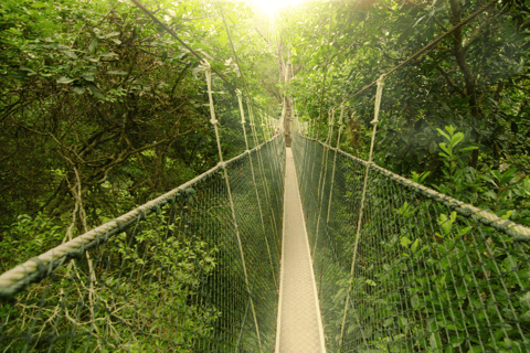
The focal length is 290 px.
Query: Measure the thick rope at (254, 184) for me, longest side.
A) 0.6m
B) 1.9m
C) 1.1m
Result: B)
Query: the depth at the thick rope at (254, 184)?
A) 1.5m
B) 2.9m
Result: B)
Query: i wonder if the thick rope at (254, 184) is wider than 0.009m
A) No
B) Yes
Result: B)
